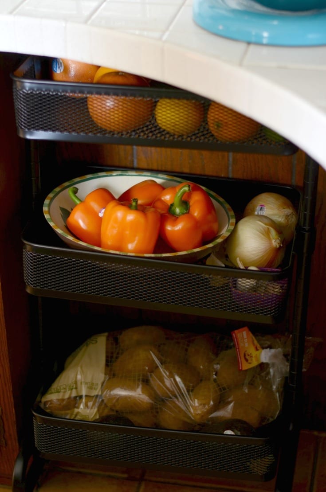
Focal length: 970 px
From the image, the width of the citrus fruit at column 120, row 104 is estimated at 0.09 meters.
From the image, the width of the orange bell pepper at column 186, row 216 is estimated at 0.08 meters.
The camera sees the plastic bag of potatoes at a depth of 1.61 meters.
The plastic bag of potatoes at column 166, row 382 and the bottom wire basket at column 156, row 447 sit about 0.11 meters from each other.
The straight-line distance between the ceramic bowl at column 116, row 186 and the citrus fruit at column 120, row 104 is 0.27 meters.
